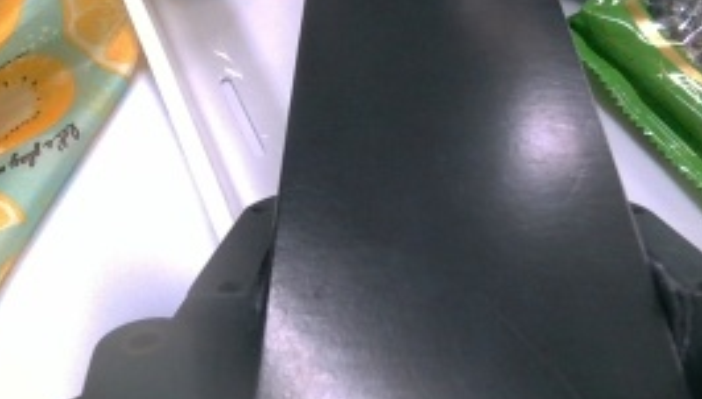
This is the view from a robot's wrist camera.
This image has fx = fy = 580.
How far back from the lens is the spot at column 93, row 22?
1. 13.2 inches 2. 38.6 inches 3. 7.7 inches 4. 22.5 inches
3. 7.7 inches
How far back from the lens is the spot at column 650, row 352?
1. 0.7 inches 2. 2.5 inches 3. 1.3 inches 4. 4.5 inches
2. 2.5 inches
How far back from the lens is the spot at column 423, row 257?
1. 2.7 inches 2. 0.5 inches 3. 0.9 inches 4. 1.6 inches
1. 2.7 inches
How far back from the lens is the spot at column 621, row 339?
1. 2.5 inches 2. 3.6 inches
1. 2.5 inches
How far back from the lens is the spot at column 687, row 313?
1. 2.5 inches 2. 6.9 inches 3. 4.2 inches 4. 1.5 inches
1. 2.5 inches
How far back from the lens is the spot at column 88, row 183?
1. 4.3 inches 2. 7.4 inches
2. 7.4 inches
